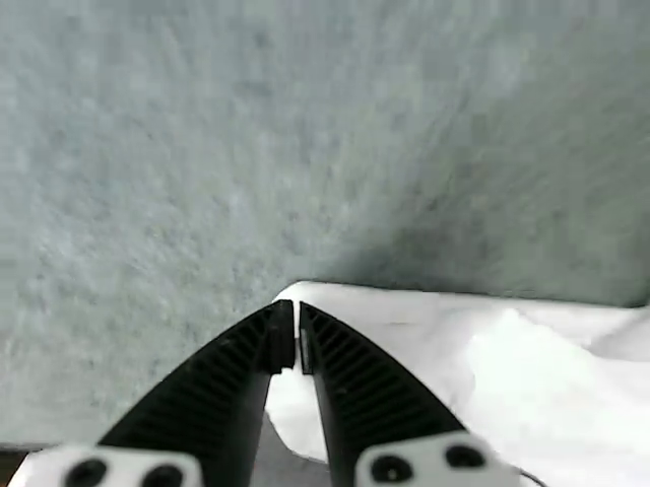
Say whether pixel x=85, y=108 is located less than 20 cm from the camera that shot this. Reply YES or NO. YES.
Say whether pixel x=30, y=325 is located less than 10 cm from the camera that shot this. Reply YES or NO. NO.
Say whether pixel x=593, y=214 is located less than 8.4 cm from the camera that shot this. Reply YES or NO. NO.
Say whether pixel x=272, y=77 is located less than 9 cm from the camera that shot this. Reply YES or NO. NO.
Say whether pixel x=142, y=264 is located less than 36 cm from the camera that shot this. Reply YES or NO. YES.
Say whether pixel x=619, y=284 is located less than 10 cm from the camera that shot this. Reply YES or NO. NO.
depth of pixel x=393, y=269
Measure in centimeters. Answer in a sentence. The distance between the lens and pixel x=393, y=269 is 18.8 cm.
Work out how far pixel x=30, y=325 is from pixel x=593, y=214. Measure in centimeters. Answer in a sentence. The direct distance between pixel x=30, y=325 and pixel x=593, y=214 works out to 23.9 cm.
